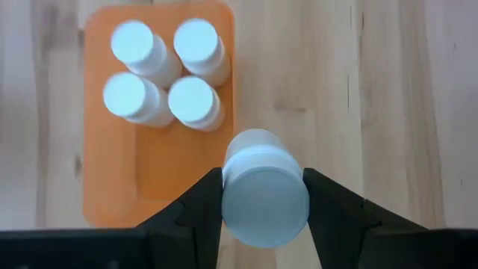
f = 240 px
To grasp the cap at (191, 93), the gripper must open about 3.7 centimeters.
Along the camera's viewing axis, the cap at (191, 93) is 19.5 centimeters out.
